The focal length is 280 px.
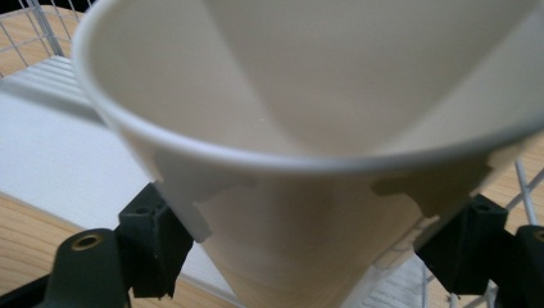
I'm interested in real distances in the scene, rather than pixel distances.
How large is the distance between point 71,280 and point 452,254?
87 mm

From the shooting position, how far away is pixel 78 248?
0.061 metres

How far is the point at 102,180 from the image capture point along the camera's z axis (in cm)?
18.4

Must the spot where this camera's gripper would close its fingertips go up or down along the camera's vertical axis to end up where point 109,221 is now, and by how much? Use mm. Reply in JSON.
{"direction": "down", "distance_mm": 33}

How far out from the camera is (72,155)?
0.652 ft

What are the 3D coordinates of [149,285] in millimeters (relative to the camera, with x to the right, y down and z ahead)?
(-31, 33, 70)

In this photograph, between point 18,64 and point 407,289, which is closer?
point 407,289

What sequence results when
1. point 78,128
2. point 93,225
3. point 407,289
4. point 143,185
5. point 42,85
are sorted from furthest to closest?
point 42,85 → point 78,128 → point 143,185 → point 93,225 → point 407,289

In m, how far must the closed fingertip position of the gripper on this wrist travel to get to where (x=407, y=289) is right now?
0.090

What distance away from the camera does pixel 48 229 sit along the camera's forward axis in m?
0.173

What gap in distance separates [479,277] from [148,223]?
0.085 m

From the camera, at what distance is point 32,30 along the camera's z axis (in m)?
0.386

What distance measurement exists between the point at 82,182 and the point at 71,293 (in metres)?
0.159

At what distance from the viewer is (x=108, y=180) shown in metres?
0.184

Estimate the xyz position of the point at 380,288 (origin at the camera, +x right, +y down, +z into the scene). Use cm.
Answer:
(5.5, 6.8, 14.0)

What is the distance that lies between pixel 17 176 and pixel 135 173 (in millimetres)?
77

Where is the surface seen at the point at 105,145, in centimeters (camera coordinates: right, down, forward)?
(-12.4, -0.6, 20.7)

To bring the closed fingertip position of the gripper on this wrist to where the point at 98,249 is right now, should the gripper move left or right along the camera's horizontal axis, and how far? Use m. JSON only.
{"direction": "left", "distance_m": 0.047}

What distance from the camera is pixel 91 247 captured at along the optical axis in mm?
61

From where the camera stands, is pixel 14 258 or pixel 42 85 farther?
pixel 42 85

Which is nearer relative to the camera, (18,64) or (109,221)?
(109,221)

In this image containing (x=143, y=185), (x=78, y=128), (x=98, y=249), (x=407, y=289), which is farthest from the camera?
(x=78, y=128)

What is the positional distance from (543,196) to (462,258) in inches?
8.30

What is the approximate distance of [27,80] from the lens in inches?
10.51

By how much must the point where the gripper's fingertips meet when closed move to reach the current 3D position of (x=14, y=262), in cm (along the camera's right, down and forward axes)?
(-15.4, 5.5, 4.5)

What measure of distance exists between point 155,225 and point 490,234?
0.268ft

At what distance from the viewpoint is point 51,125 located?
22.2 centimetres
